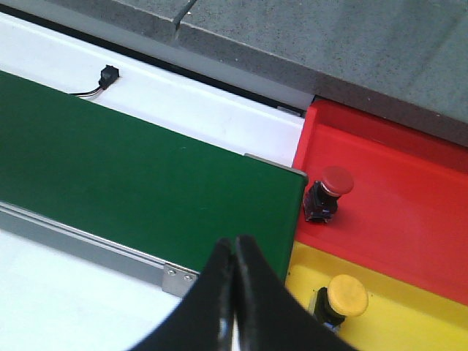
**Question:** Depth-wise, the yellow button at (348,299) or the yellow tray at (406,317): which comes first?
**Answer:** the yellow button

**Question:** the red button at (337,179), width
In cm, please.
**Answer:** approx. 3.6 centimeters

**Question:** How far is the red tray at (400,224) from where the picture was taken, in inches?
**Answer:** approx. 19.0 inches

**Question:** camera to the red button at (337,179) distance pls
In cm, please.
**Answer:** approx. 40.5 centimeters

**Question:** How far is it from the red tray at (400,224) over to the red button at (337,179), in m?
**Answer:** approx. 0.144 meters

